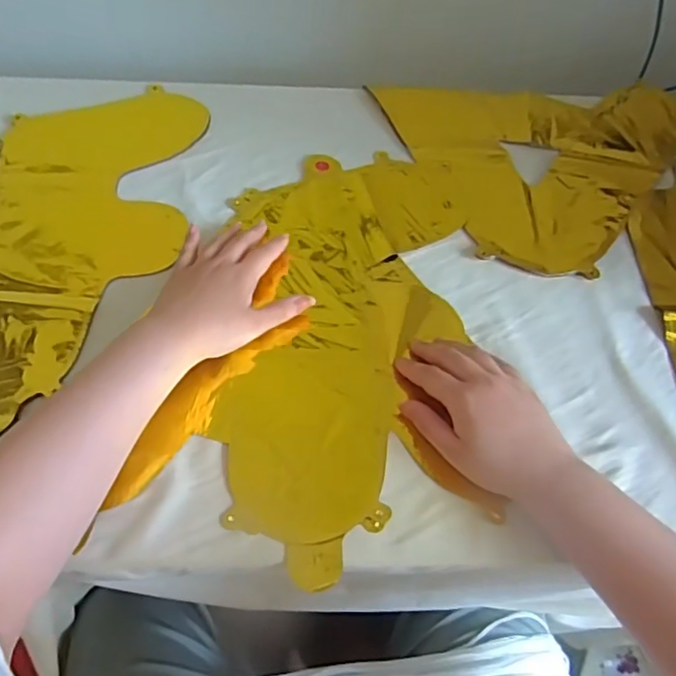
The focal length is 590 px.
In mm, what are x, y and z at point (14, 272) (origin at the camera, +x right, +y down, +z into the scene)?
(-301, -61, 558)

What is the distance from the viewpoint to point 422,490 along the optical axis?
1.506ft

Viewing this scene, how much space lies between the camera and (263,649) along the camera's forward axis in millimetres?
1038

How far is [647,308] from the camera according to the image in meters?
0.559

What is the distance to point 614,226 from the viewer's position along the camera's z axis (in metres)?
0.618

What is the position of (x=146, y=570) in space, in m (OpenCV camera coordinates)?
(-0.137, 0.167, 0.426)

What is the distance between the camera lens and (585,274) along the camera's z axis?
57.7 cm

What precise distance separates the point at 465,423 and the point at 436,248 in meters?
0.208

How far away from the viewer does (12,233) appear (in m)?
0.582

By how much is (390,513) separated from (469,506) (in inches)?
2.47

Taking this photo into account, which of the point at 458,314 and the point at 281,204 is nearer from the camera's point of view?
the point at 458,314

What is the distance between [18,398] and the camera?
0.488 meters

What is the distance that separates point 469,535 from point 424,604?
0.137 m

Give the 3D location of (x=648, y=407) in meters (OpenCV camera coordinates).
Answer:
(0.264, 0.060, 0.500)

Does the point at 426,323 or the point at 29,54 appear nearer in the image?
the point at 426,323

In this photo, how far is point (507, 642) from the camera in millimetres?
592

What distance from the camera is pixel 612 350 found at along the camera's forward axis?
531 millimetres

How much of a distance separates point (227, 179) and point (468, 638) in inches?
21.09

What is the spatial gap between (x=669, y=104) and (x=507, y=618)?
25.40 inches

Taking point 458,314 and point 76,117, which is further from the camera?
point 76,117

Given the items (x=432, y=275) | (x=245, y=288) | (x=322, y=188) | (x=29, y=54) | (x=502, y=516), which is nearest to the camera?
(x=502, y=516)

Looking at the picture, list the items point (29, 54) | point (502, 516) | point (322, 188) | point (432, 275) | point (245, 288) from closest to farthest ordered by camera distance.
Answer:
1. point (502, 516)
2. point (245, 288)
3. point (432, 275)
4. point (322, 188)
5. point (29, 54)

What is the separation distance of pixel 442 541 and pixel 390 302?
220mm
